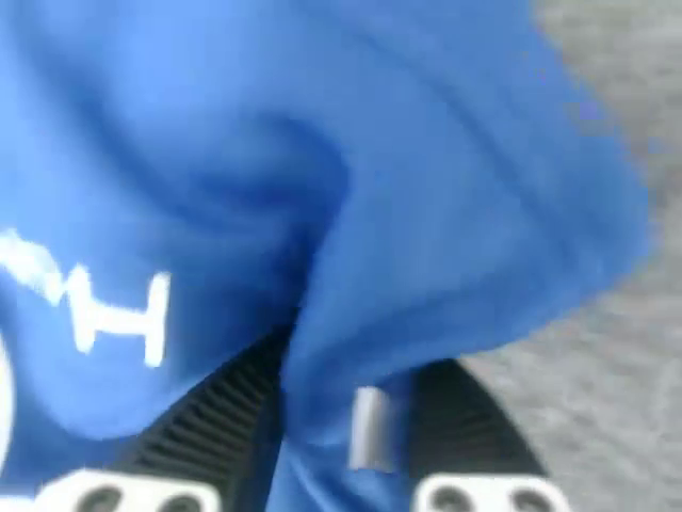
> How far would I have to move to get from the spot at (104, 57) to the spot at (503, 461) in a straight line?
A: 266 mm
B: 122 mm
B
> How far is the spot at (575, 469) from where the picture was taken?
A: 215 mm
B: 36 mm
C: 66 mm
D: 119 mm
D
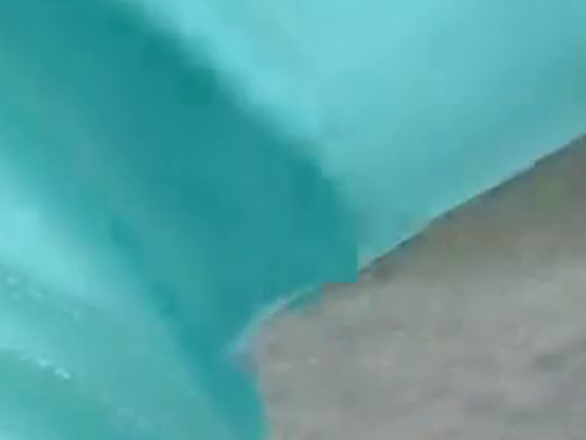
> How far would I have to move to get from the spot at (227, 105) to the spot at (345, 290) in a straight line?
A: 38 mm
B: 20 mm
A
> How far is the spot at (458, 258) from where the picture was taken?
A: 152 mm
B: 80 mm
A
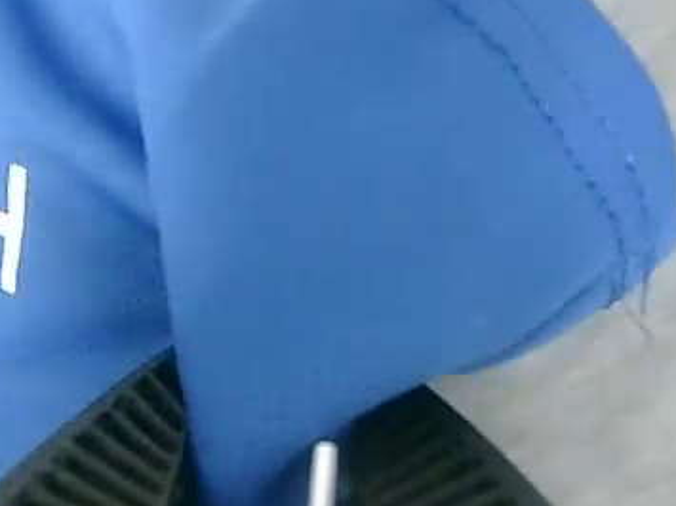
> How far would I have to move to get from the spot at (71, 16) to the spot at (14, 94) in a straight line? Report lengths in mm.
18 mm
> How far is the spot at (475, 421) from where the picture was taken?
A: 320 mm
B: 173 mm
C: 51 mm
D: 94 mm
B
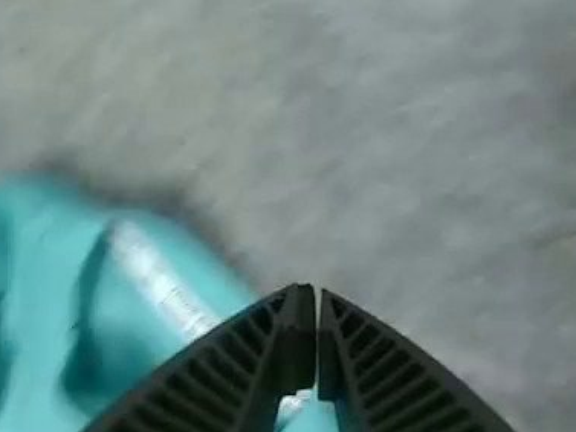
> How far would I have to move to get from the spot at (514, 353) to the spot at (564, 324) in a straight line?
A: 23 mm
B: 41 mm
A
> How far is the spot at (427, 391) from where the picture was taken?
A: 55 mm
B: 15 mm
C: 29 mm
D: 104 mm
D
